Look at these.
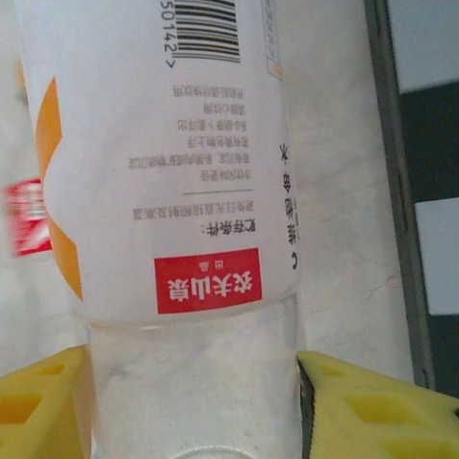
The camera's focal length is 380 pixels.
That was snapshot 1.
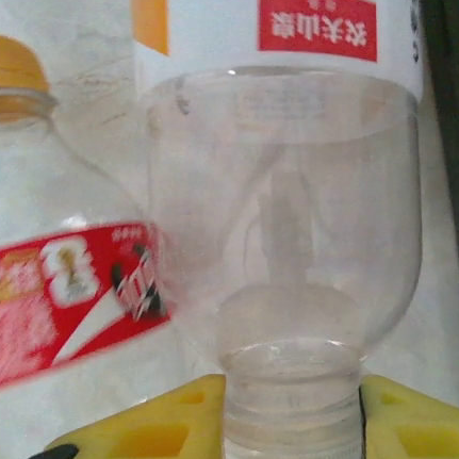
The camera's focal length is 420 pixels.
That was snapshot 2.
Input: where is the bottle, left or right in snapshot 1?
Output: left
